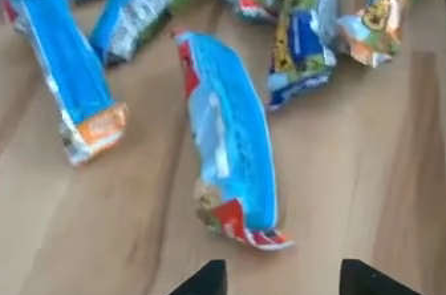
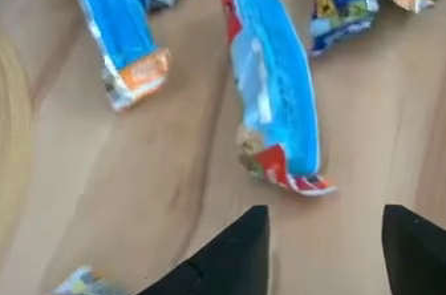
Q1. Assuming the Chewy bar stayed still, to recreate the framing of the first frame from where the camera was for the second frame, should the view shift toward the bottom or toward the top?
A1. Toward the top.

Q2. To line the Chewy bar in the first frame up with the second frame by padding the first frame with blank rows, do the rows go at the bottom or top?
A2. Bottom.

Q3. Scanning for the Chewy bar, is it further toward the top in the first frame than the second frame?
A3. No.

